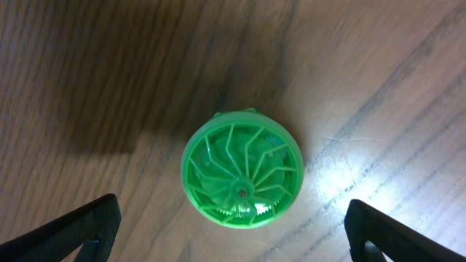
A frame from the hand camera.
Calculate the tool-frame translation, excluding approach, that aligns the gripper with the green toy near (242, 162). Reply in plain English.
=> Move 0.005 m right and 0.020 m up.
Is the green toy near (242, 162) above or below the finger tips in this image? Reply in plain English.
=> In the image, the green toy near (242, 162) is above the finger tips.
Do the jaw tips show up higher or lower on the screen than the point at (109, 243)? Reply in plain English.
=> In the image, the jaw tips appear higher than the point at (109, 243).
